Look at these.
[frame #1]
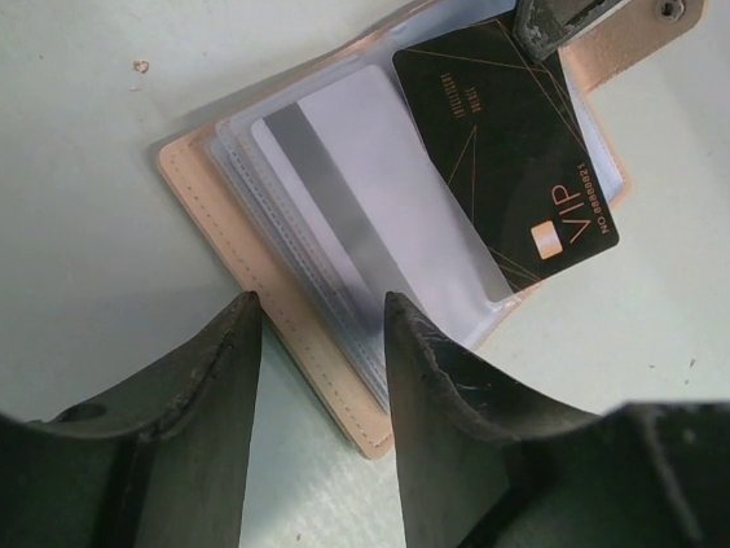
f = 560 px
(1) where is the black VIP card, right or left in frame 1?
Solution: Right.
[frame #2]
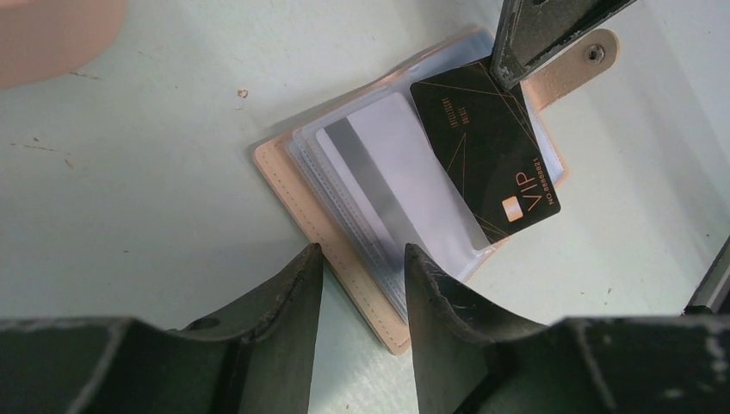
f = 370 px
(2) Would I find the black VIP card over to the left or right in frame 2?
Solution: Right.
